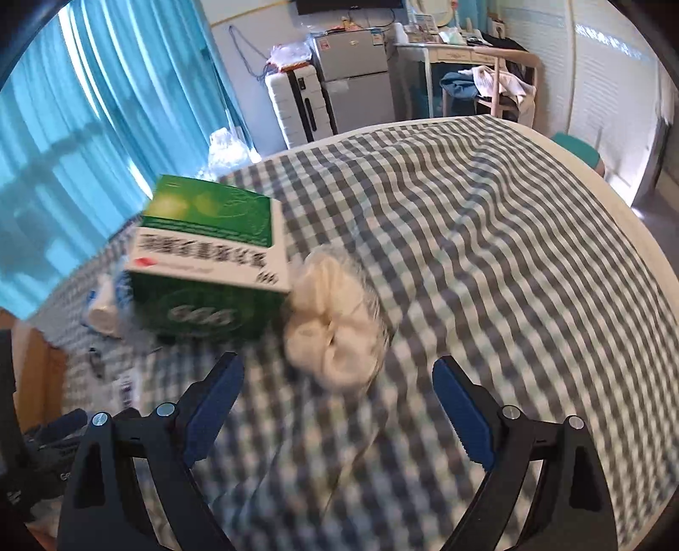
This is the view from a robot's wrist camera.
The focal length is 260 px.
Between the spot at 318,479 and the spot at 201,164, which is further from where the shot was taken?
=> spot at 201,164
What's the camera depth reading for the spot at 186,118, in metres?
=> 1.346
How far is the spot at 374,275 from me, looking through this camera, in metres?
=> 0.194
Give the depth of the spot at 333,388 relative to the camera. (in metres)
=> 0.147
